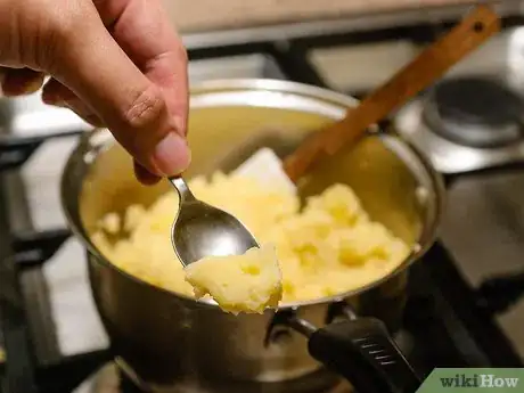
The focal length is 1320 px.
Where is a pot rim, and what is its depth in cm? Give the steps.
Location: (283, 89)
Edges: (60, 181), (443, 191)
Size in pixels = sqrt((443 - 60)^2 + (191 - 181)^2) = 383 px
True size: about 17.6 cm
Distance from the camera = focal length * true size / size in pixels = 1320 * 17.6 / 383 = 60.7 cm
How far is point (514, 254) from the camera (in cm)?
64.8
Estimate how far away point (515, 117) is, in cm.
71.6
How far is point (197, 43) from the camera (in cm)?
75.2
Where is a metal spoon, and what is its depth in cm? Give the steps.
Location: (205, 229)
Edges: (169, 180), (243, 253)
Size in pixels = sqrt((243 - 169)^2 + (253 - 180)^2) = 104 px
True size: about 4.3 cm
Distance from the camera = focal length * true size / size in pixels = 1320 * 4.3 / 104 = 54.6 cm
